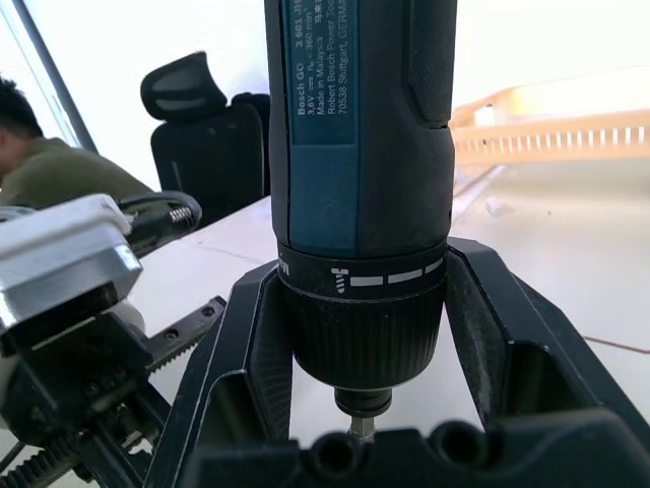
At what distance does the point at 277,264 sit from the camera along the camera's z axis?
93 millimetres

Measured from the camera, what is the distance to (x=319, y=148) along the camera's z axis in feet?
0.23

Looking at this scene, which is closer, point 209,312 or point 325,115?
point 325,115

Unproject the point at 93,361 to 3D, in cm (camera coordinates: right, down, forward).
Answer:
(-7.8, 4.0, 13.2)

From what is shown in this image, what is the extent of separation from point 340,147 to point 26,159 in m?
1.12

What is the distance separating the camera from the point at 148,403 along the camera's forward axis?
144 mm

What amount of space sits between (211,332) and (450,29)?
6.7 cm

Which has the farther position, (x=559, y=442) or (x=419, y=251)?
(x=419, y=251)

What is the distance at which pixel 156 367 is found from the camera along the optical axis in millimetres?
150

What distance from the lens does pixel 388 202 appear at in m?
0.07

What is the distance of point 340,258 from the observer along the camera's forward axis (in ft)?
0.24

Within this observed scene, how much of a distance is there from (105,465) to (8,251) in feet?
0.24

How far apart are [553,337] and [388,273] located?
0.093ft

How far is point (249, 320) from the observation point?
2.79 inches

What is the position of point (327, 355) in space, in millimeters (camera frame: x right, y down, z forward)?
(0, 24, 83)

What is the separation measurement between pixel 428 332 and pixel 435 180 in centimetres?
3.4

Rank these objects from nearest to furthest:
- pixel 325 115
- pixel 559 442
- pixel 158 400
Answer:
1. pixel 559 442
2. pixel 325 115
3. pixel 158 400

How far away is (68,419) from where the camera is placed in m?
0.12

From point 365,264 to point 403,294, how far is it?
0.034 ft

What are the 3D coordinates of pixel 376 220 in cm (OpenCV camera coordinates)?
(0.9, -0.4, 7.0)

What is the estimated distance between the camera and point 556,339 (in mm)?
61

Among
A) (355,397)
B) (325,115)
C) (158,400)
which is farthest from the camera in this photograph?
(158,400)

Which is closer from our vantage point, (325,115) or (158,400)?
(325,115)
